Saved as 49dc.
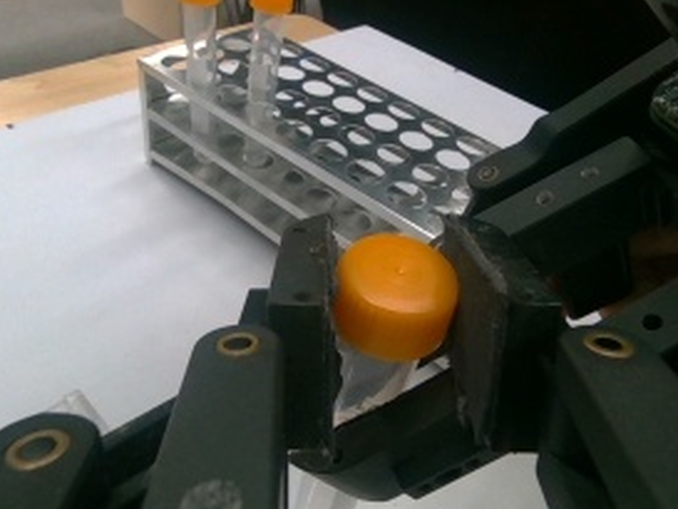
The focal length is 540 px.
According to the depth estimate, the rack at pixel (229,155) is 30.3 centimeters from the camera.
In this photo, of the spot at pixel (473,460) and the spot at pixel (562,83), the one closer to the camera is the spot at pixel (473,460).
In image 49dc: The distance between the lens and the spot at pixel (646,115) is 12.0 centimeters.
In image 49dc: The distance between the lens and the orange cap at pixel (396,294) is 8.7 centimeters.
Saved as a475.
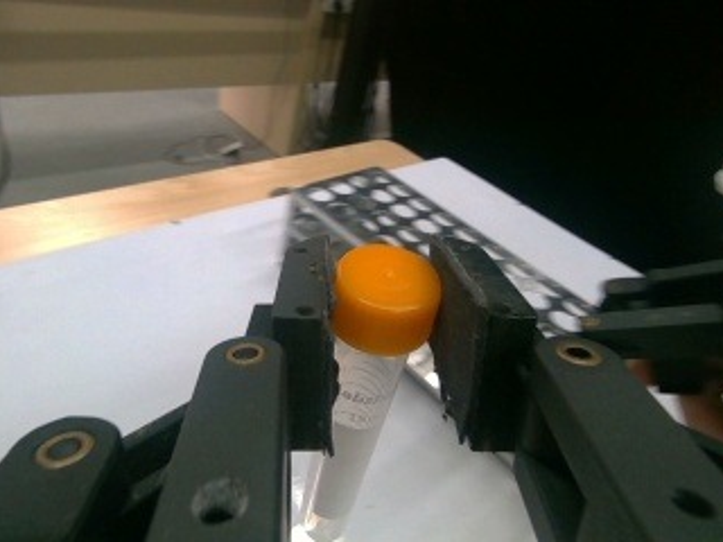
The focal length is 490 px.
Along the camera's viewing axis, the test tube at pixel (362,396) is 12.4 centimeters out.
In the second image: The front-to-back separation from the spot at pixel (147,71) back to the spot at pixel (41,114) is 48.7 centimeters.
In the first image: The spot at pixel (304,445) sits 9.0 centimeters from the camera.
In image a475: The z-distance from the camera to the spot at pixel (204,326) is 33.8 centimeters.
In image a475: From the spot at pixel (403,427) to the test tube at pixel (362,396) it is 20.4 centimeters.
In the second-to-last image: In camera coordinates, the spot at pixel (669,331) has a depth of 8.7 centimeters.
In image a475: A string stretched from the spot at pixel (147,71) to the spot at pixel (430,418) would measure 150.4 centimeters.
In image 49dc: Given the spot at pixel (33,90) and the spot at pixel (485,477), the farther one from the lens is the spot at pixel (33,90).
